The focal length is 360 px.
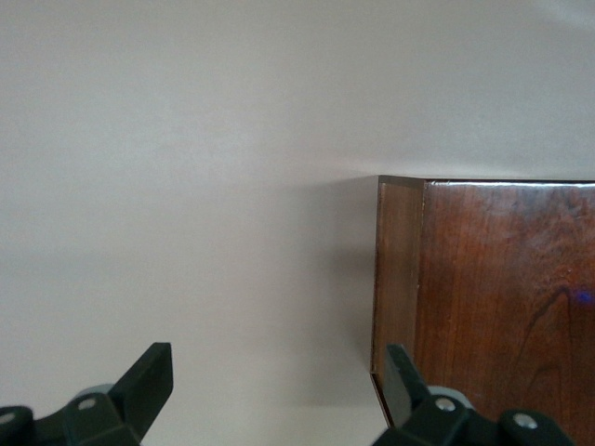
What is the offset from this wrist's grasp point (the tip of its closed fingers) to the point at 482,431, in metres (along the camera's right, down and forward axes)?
(0.062, -0.005, -0.064)

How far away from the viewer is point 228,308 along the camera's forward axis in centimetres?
61.6

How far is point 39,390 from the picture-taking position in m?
0.638

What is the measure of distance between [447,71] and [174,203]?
1.587ft

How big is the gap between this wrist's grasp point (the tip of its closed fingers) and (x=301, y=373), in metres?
0.509

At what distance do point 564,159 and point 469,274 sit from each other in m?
0.354

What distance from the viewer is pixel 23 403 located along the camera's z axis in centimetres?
64.1

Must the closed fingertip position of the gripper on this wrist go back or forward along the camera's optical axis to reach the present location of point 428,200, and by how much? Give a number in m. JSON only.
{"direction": "forward", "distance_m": 0.208}

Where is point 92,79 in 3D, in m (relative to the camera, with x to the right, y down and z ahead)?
(-0.326, -0.231, 0.559)

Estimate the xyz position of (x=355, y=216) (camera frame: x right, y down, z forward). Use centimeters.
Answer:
(9.0, -1.7, 59.3)

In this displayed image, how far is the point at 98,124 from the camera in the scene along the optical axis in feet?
1.868

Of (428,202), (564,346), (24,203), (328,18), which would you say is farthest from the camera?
(24,203)

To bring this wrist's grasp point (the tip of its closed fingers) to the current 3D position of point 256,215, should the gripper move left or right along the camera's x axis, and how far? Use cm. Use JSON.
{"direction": "left", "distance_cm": 6.2}

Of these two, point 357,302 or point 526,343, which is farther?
point 357,302

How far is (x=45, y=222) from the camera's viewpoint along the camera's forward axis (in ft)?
1.944

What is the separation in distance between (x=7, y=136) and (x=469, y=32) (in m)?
0.745

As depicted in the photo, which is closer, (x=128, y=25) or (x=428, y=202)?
(x=428, y=202)

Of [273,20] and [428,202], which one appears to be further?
[273,20]

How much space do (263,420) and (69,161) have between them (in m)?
0.555

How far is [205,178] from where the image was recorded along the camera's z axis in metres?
0.583

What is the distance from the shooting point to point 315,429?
25.63 inches

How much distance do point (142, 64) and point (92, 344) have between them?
0.478 meters

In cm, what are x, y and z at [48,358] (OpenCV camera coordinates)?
(-44.3, 23.1, 62.9)

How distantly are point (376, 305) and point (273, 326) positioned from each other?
17.8cm

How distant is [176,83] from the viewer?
0.561 metres

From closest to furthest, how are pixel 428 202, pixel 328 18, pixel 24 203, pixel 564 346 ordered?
pixel 428 202 < pixel 564 346 < pixel 328 18 < pixel 24 203

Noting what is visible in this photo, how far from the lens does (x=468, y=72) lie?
0.559 meters
